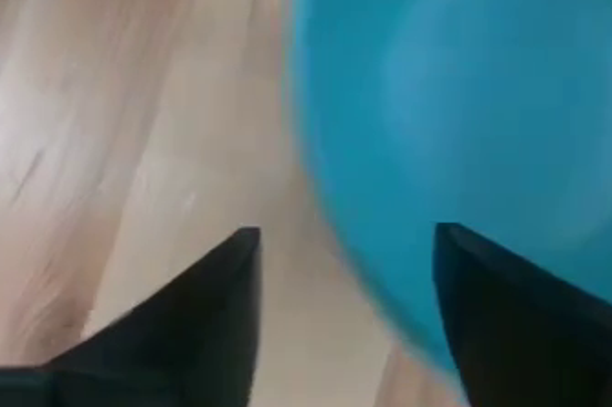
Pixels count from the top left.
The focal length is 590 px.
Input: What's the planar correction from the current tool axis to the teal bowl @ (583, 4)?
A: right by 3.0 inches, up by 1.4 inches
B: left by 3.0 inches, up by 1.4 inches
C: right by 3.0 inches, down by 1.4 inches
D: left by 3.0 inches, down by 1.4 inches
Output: A
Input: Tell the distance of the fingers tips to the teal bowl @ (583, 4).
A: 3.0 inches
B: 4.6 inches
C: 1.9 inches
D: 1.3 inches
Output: B
